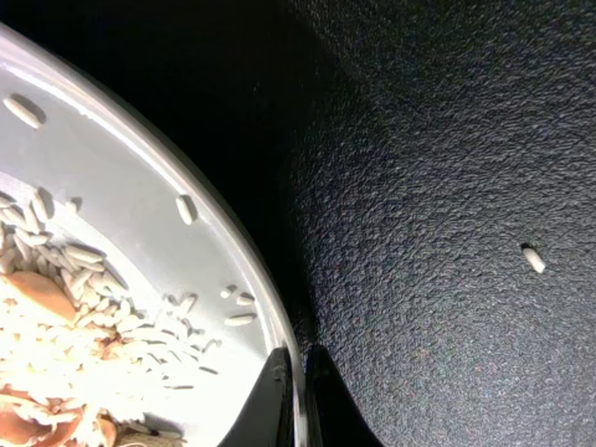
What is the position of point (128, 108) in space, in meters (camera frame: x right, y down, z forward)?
(-0.032, -0.022, 0.077)

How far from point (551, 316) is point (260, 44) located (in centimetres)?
8.2

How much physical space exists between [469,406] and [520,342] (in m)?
0.024

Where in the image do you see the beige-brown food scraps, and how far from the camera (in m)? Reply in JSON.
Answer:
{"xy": [41, 296], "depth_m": 0.092}

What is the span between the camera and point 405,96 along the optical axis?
0.070 metres

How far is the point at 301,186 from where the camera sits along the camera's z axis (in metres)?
0.080

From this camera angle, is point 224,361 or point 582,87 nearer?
point 582,87

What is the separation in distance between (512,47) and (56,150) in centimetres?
8.7

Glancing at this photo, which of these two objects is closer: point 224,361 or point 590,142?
point 590,142

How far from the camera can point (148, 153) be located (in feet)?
0.264

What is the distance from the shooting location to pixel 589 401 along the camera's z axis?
9.6cm

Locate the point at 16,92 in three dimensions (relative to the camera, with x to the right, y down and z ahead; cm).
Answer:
(-5.5, -2.6, 7.9)

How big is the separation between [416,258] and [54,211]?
0.078 meters

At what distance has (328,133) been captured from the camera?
0.244ft

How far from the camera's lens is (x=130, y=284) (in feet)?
0.304

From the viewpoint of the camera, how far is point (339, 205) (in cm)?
8.1

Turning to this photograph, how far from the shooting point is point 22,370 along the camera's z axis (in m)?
0.100

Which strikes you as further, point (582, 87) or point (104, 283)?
point (104, 283)
